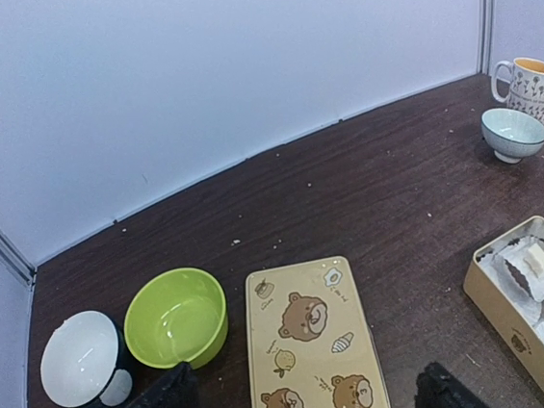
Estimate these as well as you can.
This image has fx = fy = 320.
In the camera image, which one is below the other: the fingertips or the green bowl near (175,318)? The fingertips appear below the green bowl near (175,318) in the camera image.
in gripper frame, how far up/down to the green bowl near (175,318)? Shift 0.152 meters down.
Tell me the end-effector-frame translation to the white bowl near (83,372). Shift 0.248 meters left, 0.185 meters down and 0.111 meters forward.
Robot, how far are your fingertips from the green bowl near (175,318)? That's about 0.282 meters.
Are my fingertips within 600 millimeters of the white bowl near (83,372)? Yes
